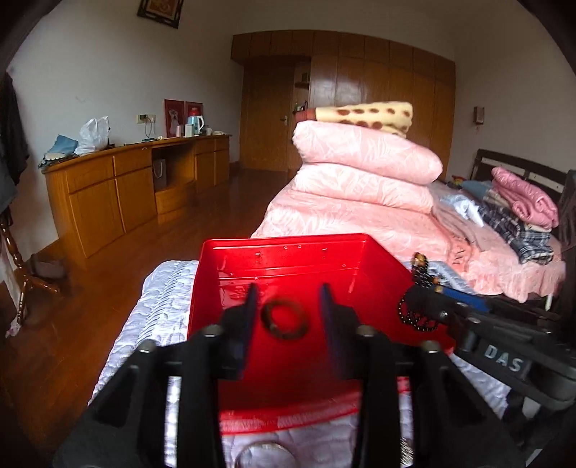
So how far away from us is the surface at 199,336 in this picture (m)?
0.071

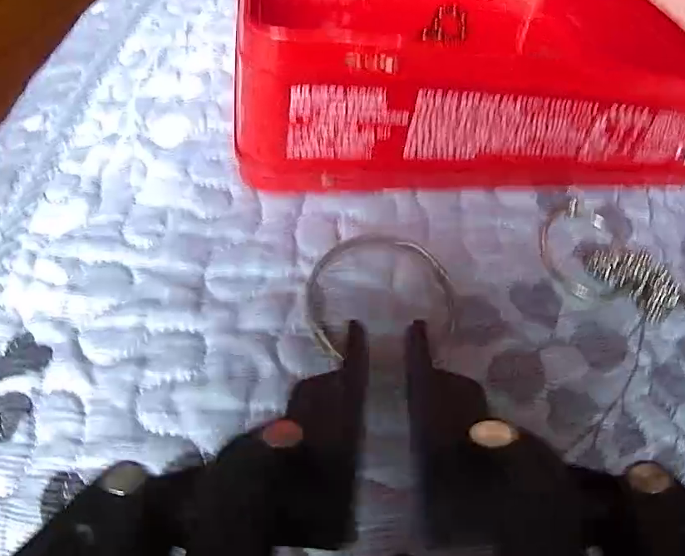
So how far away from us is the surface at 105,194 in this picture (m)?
0.183

